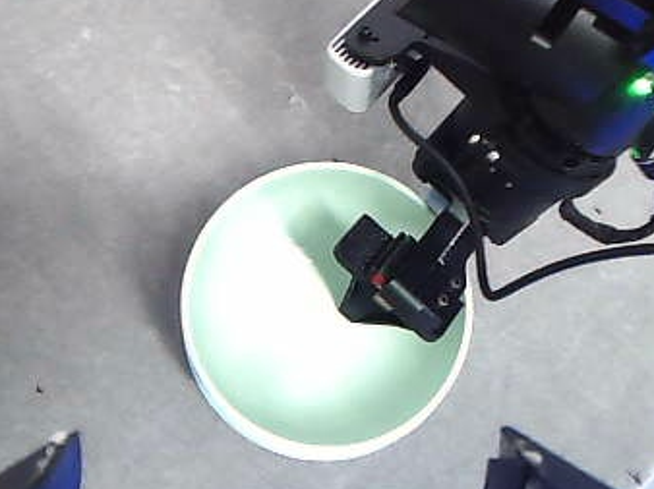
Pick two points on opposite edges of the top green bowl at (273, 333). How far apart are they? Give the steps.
Physical size ≈ 15.6 cm
Edges: (256, 181), (388, 445)
Size in pixels = √((388 - 256)² + (445 - 181)²) = 295 px
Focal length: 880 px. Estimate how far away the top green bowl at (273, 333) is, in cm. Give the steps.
Depth = focal length × physical size / size in pixels = 880 × 15.6 / 295 = 46.5 cm
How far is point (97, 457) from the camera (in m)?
0.45
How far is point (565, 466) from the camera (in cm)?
10.3
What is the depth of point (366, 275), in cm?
42.9
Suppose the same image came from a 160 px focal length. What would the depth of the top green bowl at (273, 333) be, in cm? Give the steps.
Depth = focal length × physical size / size in pixels = 160 × 15.6 / 295 = 8.5 cm
